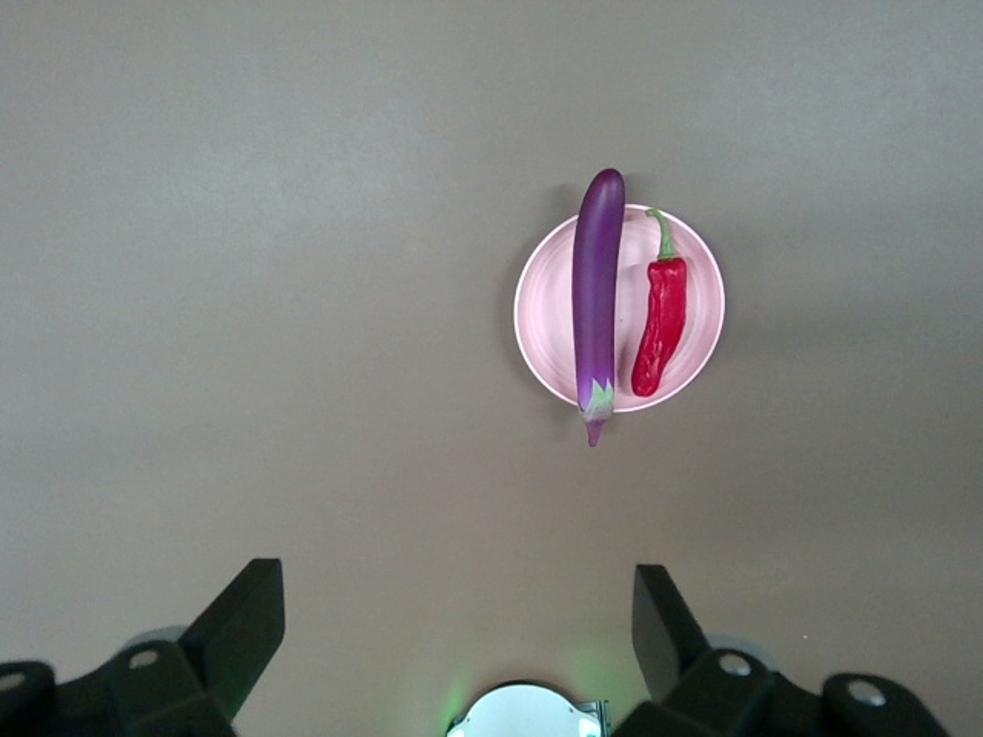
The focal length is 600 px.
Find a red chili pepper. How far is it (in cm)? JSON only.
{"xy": [667, 272], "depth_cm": 53.2}
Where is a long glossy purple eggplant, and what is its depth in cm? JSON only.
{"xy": [602, 211], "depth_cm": 49.6}
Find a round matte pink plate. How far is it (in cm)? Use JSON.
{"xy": [544, 310], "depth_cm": 57.8}
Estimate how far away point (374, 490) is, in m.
0.64
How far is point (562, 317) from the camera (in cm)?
57.8
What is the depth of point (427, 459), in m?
0.63
